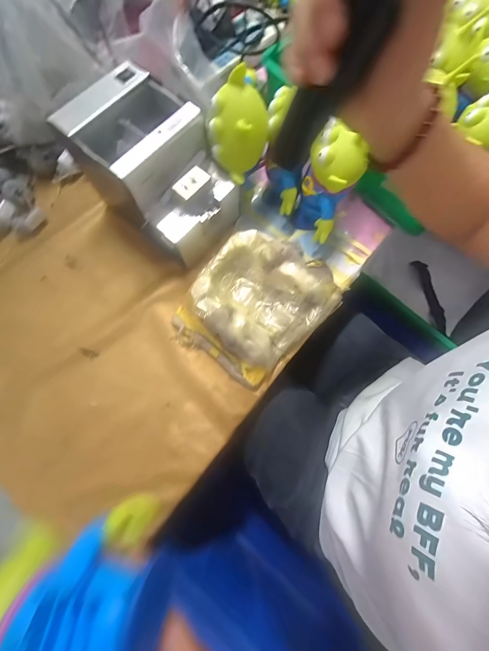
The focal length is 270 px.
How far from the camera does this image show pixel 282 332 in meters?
0.364

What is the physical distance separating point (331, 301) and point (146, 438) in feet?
1.020

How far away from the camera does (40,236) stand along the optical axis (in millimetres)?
436

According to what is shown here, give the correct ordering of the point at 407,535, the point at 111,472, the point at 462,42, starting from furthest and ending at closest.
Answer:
the point at 462,42 → the point at 111,472 → the point at 407,535

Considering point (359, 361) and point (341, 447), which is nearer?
point (341, 447)

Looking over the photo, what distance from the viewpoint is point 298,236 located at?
0.422m

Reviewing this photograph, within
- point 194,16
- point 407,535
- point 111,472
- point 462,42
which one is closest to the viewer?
point 407,535

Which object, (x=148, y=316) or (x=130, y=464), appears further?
(x=148, y=316)

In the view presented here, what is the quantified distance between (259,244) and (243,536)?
2.217 feet

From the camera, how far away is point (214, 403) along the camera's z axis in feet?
1.195

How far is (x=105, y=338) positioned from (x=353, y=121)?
1.220 ft

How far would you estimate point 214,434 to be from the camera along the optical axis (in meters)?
0.354

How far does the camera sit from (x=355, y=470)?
0.313 m

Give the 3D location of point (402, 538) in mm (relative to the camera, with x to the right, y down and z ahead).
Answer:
(109, 148, 188)

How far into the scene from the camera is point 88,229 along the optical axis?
0.435m

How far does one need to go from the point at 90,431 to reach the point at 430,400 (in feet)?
1.272

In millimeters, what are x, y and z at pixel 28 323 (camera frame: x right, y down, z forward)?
(-315, -3, 396)

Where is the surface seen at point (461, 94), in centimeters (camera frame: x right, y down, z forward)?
(32.0, -34.2, 40.1)

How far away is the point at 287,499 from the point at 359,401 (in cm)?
17.4

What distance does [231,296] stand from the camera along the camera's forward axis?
1.232 feet

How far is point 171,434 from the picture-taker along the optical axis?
0.353 metres

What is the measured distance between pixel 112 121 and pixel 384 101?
30.5cm

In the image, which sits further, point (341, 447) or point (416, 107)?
point (341, 447)
